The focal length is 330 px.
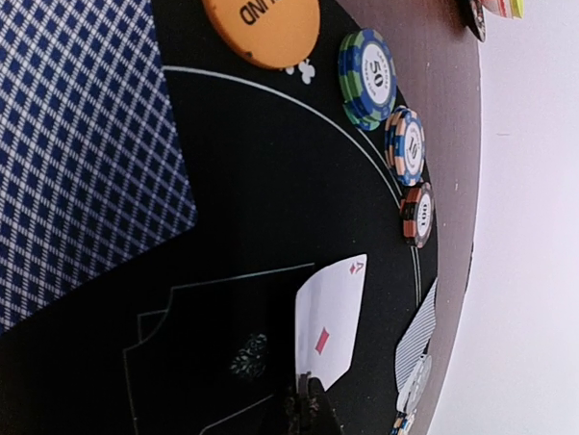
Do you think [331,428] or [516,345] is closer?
[331,428]

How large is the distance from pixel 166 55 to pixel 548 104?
0.555 m

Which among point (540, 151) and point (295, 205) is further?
point (540, 151)

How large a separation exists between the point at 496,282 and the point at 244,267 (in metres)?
0.499

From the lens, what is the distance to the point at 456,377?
1.558 feet

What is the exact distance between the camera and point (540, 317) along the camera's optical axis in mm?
394

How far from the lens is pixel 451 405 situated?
476mm

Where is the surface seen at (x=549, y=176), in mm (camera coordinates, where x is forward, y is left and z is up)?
(387, -398, 62)

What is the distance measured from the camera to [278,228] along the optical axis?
0.338 ft

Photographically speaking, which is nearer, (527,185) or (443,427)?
(527,185)

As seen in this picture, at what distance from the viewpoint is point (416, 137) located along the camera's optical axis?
16.3 cm

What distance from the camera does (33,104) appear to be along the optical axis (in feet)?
0.148

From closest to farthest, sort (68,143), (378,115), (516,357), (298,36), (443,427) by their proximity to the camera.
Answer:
(68,143) < (298,36) < (378,115) < (516,357) < (443,427)

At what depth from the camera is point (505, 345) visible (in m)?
0.427

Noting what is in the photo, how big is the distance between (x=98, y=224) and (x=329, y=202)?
0.084 meters

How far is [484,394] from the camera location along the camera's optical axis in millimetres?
441

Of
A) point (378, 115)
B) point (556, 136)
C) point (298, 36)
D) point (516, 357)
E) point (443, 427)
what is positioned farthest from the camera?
point (443, 427)

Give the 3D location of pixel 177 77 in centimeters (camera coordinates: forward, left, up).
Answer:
(6.9, 2.6, 3.3)

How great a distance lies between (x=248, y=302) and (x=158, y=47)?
7.4 cm

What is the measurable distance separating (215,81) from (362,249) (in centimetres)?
10.1

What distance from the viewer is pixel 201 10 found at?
0.228ft

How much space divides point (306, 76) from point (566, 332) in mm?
549

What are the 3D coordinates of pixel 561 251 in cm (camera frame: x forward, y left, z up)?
(37.6, -41.4, -5.3)
